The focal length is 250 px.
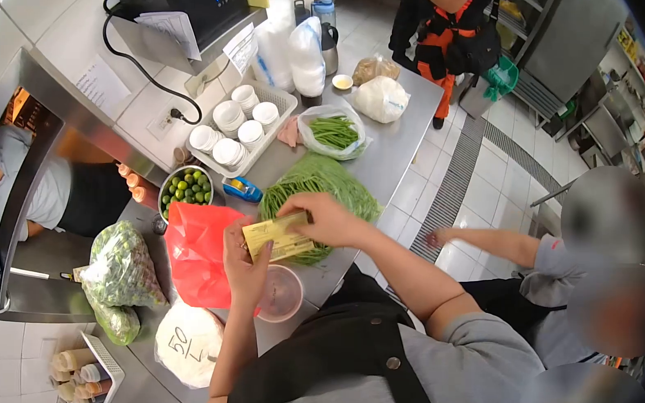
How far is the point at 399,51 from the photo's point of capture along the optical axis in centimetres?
196.2

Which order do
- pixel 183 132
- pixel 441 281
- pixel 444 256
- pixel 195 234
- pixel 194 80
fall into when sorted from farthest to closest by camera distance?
pixel 444 256
pixel 183 132
pixel 194 80
pixel 195 234
pixel 441 281

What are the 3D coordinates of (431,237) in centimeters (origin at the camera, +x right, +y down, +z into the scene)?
(37.5, 11.9, 80.0)

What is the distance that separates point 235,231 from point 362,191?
0.359 meters

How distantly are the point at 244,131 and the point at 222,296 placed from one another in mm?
460

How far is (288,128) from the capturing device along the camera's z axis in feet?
2.474

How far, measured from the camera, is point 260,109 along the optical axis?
0.703m

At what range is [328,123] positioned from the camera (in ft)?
2.274

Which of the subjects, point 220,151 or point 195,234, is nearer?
point 195,234

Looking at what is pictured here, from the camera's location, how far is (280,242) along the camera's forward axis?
42.7 cm

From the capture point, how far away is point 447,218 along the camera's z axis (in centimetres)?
163.0

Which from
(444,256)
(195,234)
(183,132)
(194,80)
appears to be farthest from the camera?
(444,256)

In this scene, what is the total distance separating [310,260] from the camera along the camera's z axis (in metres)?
0.610

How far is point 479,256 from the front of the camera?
4.818 ft

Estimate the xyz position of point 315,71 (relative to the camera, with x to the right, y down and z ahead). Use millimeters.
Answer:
(-12, -359, 632)

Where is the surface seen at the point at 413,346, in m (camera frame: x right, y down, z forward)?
(0.108, 0.162, 0.239)

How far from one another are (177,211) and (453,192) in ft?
5.843

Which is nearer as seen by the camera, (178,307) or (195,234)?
(195,234)

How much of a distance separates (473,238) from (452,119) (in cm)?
169.4

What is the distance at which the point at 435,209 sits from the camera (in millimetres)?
1661

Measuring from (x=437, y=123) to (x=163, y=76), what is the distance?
6.265 ft

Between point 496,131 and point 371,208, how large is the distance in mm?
2065

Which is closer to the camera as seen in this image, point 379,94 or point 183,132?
point 183,132
